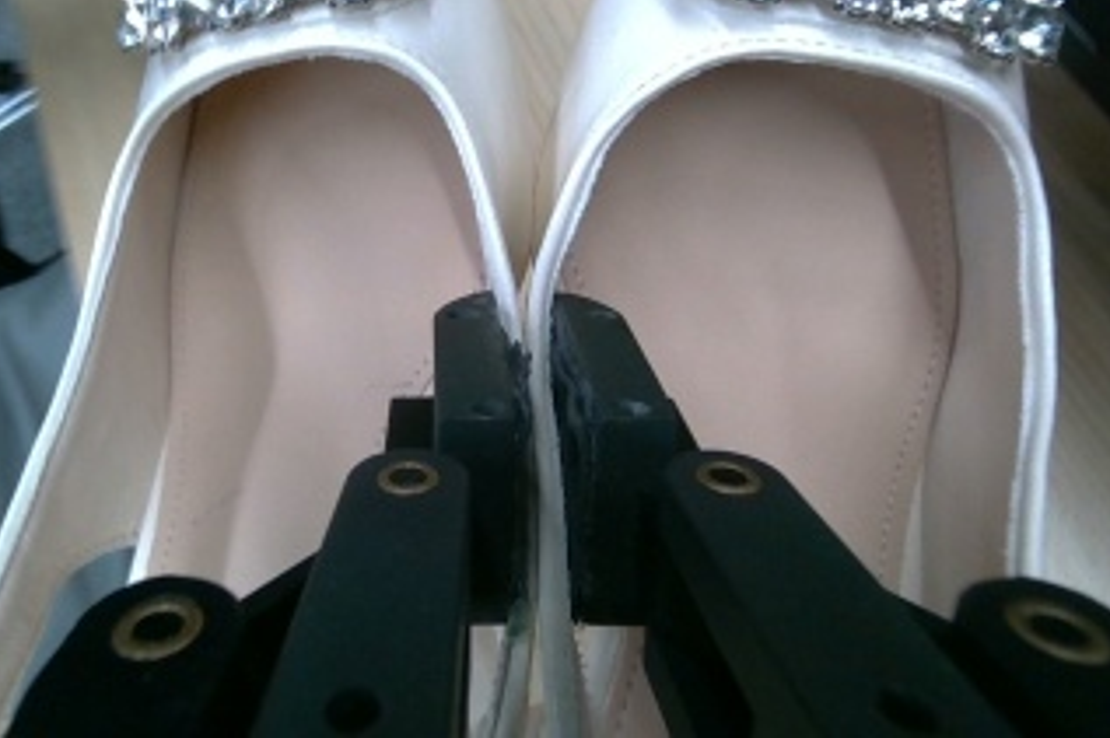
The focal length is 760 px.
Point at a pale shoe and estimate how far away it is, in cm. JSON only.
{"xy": [800, 218], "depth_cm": 15.8}
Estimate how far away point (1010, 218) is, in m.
0.113
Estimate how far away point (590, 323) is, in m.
0.095
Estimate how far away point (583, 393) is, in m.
0.083
